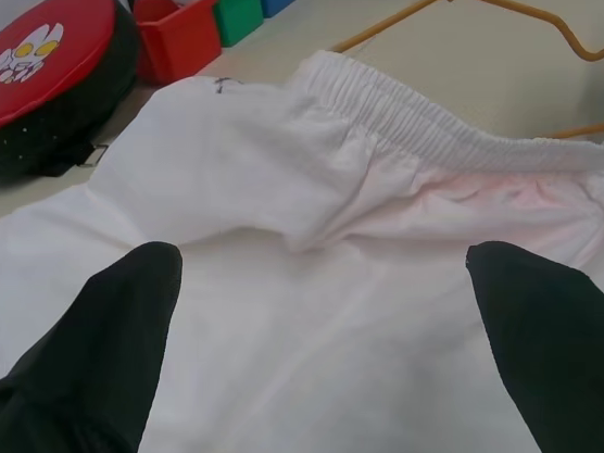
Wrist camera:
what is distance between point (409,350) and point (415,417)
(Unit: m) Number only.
0.030
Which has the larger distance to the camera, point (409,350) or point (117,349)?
point (409,350)
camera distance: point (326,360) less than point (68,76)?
Yes.
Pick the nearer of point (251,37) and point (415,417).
point (415,417)
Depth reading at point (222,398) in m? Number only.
0.194
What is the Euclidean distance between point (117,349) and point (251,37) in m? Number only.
0.615
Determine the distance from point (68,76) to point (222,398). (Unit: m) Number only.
0.319
